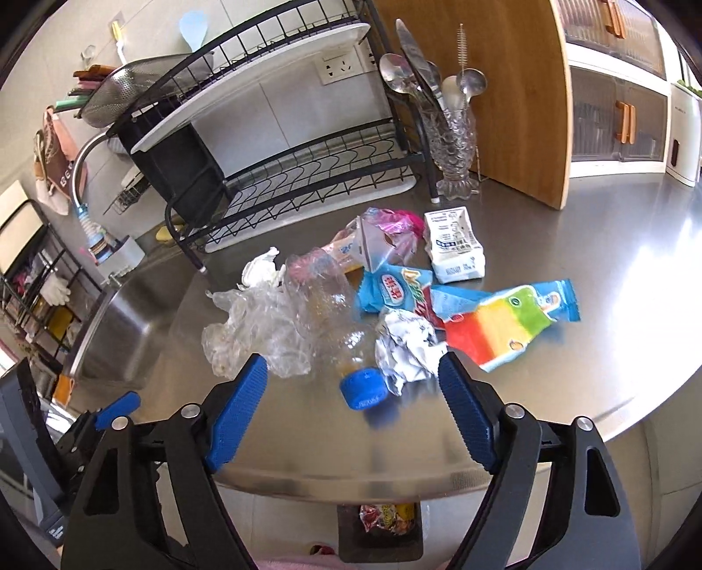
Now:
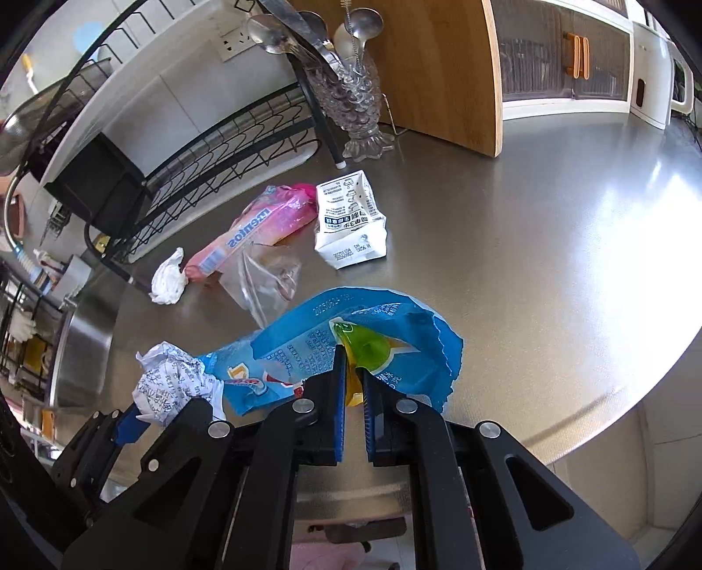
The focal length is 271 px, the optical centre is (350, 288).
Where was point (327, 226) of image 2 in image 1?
[438, 247]
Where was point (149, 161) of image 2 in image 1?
[233, 163]
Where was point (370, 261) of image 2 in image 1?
[470, 280]
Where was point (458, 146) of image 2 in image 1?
[530, 197]
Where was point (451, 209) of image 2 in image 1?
[529, 248]
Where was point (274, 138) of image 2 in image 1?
[388, 166]
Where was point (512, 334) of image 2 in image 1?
[575, 342]
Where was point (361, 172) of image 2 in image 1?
[464, 208]
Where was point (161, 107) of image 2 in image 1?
[255, 113]
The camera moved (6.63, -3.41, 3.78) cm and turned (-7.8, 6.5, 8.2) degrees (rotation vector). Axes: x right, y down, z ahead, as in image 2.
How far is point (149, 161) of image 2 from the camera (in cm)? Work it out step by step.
Match in image 1: (233, 163)
Lens distortion: too large to triangulate
Depth by eye ≈ 40.8 cm
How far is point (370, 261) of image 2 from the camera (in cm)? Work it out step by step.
Match in image 1: (470, 280)
Lens distortion: too large to triangulate
Depth by eye ≈ 21.0 cm
